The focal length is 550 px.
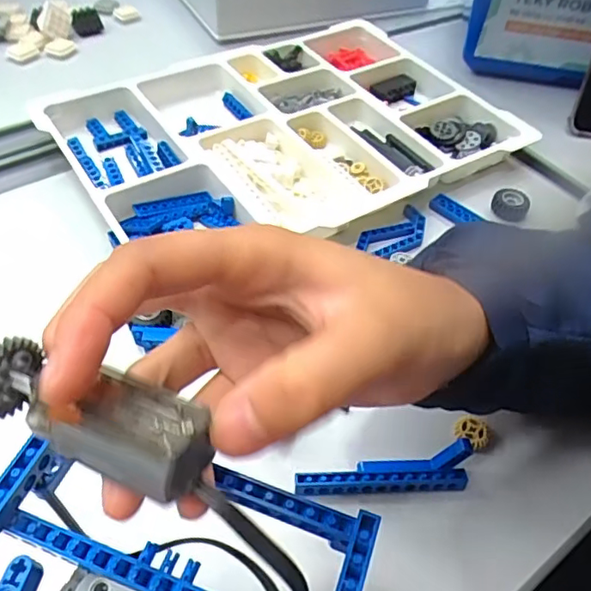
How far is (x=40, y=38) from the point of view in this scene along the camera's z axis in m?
0.610

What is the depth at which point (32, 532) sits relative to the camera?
0.189m

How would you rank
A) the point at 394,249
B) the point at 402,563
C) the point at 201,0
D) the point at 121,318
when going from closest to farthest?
the point at 121,318 < the point at 402,563 < the point at 394,249 < the point at 201,0

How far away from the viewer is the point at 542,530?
303mm

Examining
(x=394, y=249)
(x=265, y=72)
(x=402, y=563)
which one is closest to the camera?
(x=402, y=563)

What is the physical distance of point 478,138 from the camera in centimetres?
53.1

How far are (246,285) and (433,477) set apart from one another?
7.46 inches

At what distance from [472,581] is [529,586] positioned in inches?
1.16

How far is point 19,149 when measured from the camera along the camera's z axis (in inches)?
18.52

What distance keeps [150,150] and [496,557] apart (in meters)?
0.396

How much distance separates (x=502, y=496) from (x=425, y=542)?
0.180ft

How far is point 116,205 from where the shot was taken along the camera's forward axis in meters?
0.423

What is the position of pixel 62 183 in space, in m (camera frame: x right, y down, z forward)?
(-0.192, -0.092, 0.454)

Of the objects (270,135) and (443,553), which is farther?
(270,135)

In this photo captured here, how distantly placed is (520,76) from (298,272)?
1.692 ft

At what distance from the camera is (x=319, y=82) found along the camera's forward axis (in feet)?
1.856

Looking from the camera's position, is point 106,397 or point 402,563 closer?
point 106,397

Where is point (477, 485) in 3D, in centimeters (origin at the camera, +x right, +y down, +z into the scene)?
(10.4, 10.9, 31.5)

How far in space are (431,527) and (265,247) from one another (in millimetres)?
207

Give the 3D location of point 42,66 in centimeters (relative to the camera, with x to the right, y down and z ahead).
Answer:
(-27.5, -24.9, 59.9)

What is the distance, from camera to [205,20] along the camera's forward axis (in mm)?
661

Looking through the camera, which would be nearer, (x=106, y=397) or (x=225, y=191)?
(x=106, y=397)

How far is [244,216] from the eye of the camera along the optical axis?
41.8 cm
